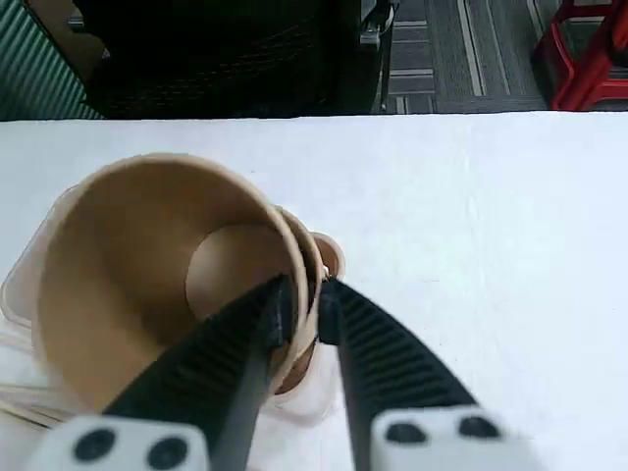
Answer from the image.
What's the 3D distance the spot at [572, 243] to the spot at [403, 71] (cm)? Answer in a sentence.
The 3D distance between the spot at [572, 243] and the spot at [403, 71] comes to 126.1 centimeters.
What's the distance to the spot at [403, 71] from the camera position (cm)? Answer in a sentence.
Looking through the camera, the spot at [403, 71] is about 149.0 centimeters away.
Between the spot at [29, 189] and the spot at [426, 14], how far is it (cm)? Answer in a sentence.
The spot at [426, 14] and the spot at [29, 189] sit about 155.5 centimeters from each other.
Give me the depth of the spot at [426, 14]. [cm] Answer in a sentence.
The spot at [426, 14] sits 162.6 centimeters from the camera.
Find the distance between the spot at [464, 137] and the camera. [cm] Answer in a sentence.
The range from the camera to the spot at [464, 137] is 42.7 centimeters.
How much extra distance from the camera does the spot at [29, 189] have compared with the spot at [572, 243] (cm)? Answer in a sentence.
The distance from the camera to the spot at [29, 189] exceeds that to the spot at [572, 243] by 8.9 centimeters.
